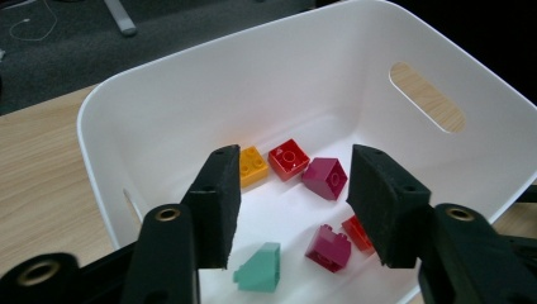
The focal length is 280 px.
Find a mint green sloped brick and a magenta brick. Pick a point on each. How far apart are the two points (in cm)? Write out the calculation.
Mint green sloped brick: at (260, 271), depth ≈ 22.8 cm
Magenta brick: at (328, 247), depth ≈ 23.6 cm
Offset across the image ≈ 6.1 cm
Depth offset = 23.6 − 22.8 = 0.8 cm
Total distance = √(offset across the image² + depth offset²) = √(6.1² + 0.8²) = 6.2 cm
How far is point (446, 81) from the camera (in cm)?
22.4
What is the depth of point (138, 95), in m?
0.178
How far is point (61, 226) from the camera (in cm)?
25.5
